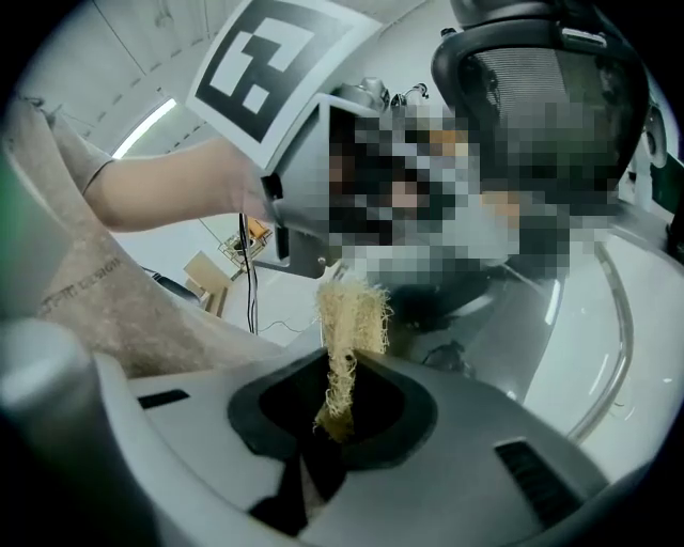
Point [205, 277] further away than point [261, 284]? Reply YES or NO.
YES.
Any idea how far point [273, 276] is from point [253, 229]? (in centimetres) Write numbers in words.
One hundred thirty centimetres.
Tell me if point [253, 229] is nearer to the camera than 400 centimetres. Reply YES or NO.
YES.
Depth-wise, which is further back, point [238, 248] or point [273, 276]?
Point [238, 248].
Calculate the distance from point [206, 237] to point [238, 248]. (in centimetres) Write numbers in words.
Eighty-two centimetres.
